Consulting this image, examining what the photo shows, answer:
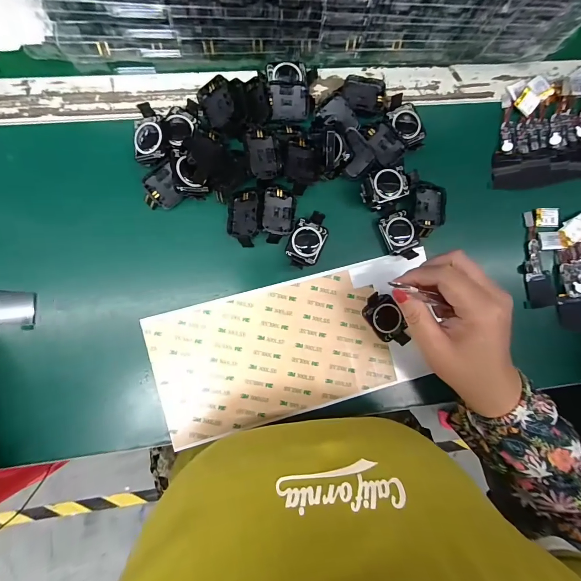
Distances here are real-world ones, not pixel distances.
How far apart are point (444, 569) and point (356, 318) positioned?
0.612 feet

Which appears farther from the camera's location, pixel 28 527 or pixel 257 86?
pixel 28 527

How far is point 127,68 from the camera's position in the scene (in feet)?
0.973

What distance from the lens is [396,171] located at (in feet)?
1.005

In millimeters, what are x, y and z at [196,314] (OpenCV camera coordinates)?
(-87, 22, 301)

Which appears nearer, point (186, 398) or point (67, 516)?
point (186, 398)

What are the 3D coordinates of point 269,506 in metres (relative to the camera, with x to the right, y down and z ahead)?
(-0.014, 0.140, 0.212)

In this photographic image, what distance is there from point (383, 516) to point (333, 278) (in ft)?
0.624

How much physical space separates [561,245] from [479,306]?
0.642ft

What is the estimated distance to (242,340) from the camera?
306 mm

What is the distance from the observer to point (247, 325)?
30.6 cm

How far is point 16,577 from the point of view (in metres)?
0.876

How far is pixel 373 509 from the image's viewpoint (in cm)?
20.9

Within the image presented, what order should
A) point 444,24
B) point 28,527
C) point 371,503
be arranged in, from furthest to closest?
point 28,527
point 444,24
point 371,503

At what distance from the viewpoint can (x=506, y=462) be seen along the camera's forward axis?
0.891 ft

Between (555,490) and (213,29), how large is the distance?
1.591 feet

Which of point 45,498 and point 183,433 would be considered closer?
point 183,433

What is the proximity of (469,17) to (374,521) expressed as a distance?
0.410 metres

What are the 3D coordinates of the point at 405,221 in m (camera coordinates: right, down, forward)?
(0.113, -0.068, 0.323)

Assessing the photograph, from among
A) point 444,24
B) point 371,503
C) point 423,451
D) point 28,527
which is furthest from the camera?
point 28,527

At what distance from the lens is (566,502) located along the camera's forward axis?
0.889 feet

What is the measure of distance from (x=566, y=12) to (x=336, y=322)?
32.8 centimetres

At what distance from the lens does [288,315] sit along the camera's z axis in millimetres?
310
